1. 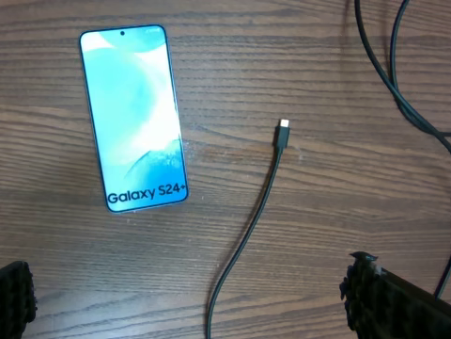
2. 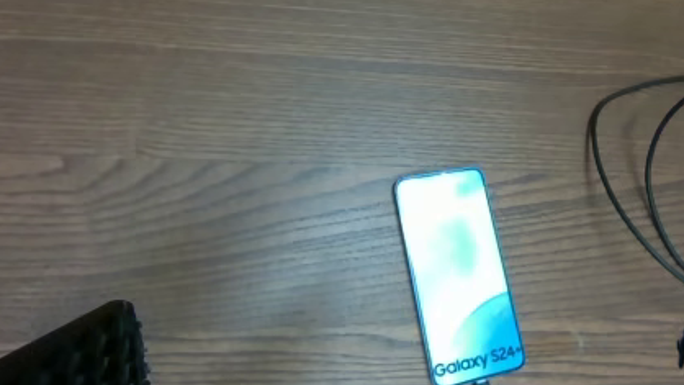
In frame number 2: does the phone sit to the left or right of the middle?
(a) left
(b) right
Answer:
(b)
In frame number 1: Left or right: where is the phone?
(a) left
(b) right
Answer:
(a)
